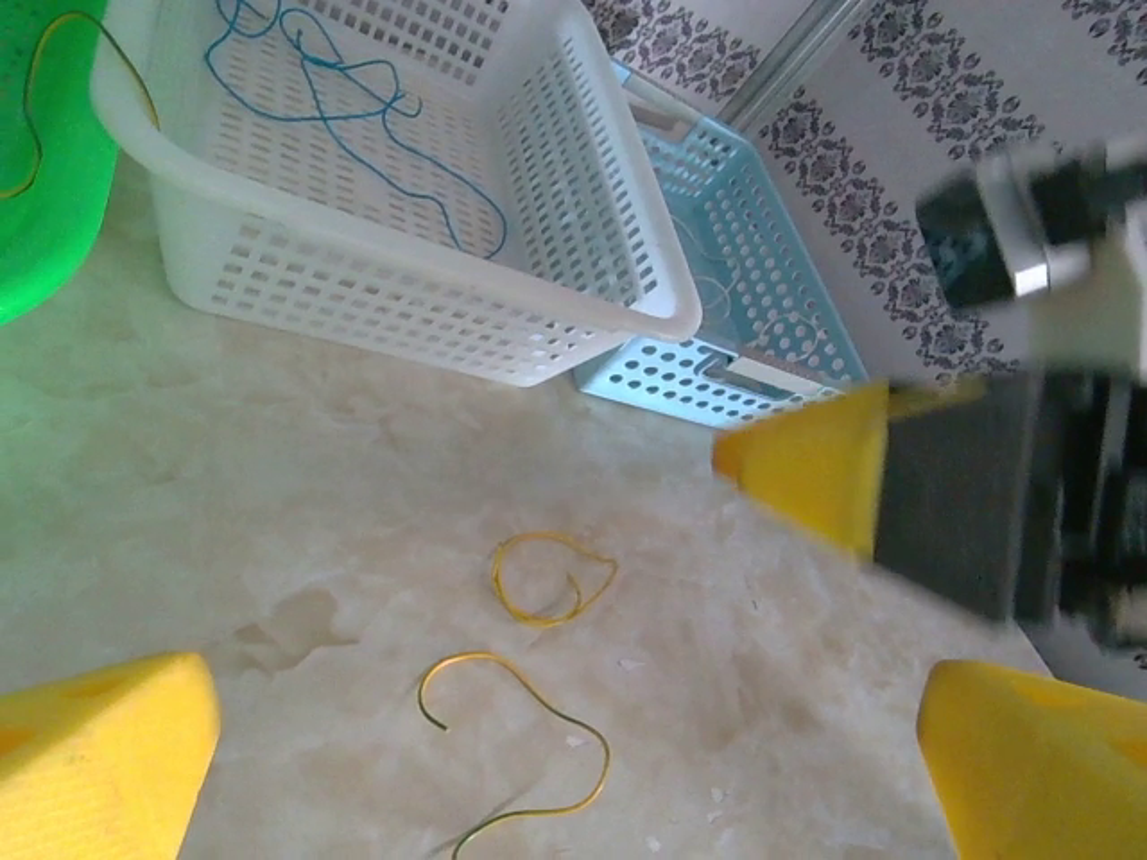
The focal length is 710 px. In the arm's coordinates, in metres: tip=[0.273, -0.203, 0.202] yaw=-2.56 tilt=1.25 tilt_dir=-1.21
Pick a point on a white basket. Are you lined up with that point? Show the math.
White basket: pixel (414, 323)
Spot straight below the gripper: below the image
Error right in the image ≈ 0.005 m
Error up in the image ≈ 0.215 m
Image right, in the arm's axes = (cos(yaw), sin(yaw)) = (cos(-2.56), sin(-2.56)) = (-0.836, -0.549)
Image up, in the arm's axes = (-sin(yaw), cos(yaw)) = (0.549, -0.836)
Move = error right × image right + error up × image up = 0.005 × (-0.836, -0.549) + 0.215 × (0.549, -0.836) = (0.114, -0.182) m
Goal = tip + move = (0.273, -0.203) + (0.114, -0.182) = (0.387, -0.385) m
Distance to move = √(0.114² + (-0.182)²) = 0.215 m
Lined up (within 0.02 m)? 0.215 ≥ 0.02, so no
